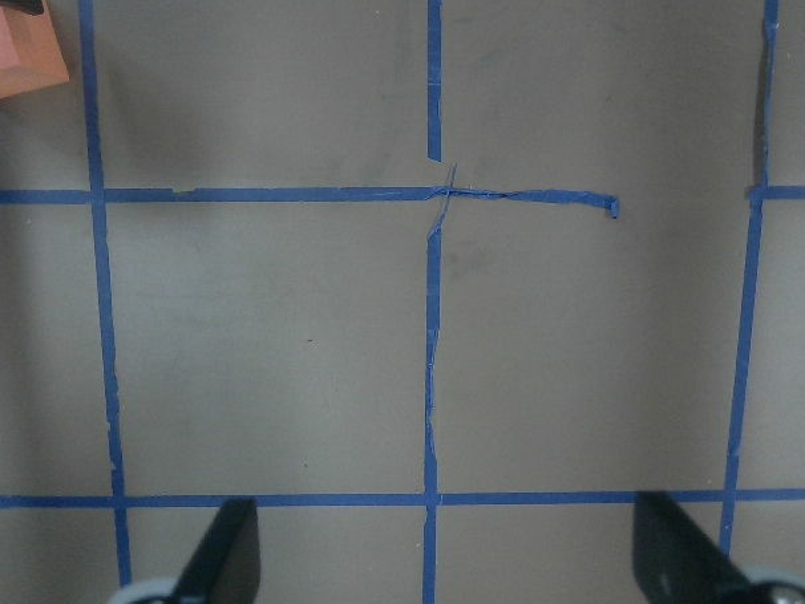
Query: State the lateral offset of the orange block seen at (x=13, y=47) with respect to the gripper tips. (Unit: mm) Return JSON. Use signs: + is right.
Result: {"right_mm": -246}
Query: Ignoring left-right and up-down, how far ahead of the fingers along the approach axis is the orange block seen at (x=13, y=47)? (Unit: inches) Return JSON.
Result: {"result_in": 9.0}
